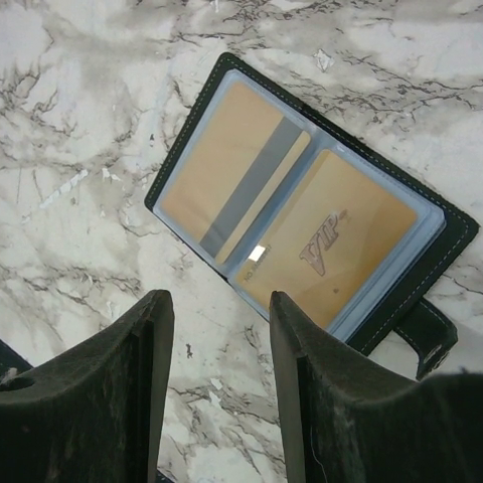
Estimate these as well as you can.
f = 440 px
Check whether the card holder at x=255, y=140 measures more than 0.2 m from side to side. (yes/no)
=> No.
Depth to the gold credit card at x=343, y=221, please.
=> The depth is 20.7 cm.
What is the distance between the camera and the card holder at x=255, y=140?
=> About 22.7 cm from the camera.
